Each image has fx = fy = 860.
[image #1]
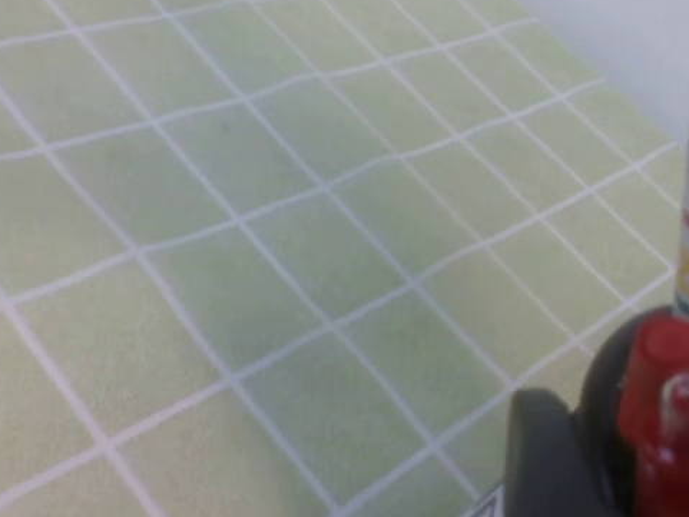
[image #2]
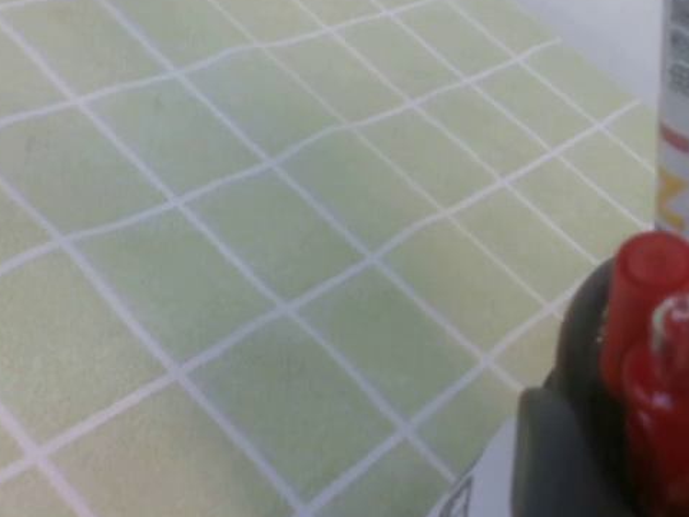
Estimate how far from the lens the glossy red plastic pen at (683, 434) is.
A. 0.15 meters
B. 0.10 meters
B
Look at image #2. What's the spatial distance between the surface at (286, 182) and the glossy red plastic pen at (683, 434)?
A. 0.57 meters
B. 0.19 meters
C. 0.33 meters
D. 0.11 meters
B
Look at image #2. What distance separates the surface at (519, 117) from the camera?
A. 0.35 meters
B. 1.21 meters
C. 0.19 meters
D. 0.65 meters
A
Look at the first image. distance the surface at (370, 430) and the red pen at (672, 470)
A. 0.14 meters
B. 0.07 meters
A
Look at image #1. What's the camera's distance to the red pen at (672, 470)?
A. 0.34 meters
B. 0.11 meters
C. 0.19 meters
B
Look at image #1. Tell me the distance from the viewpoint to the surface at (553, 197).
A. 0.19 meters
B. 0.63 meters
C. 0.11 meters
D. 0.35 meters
D
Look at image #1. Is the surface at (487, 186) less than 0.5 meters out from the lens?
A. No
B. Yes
B
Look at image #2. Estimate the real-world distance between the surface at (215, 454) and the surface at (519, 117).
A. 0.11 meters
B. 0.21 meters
B
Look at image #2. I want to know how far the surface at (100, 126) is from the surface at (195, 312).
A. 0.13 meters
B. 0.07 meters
B
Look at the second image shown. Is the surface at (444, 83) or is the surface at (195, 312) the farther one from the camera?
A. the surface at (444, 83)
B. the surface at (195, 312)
A
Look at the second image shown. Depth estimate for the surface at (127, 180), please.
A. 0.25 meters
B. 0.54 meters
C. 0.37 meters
A
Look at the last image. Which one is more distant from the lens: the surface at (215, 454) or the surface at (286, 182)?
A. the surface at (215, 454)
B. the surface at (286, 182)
B
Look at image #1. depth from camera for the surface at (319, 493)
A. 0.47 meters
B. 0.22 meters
B
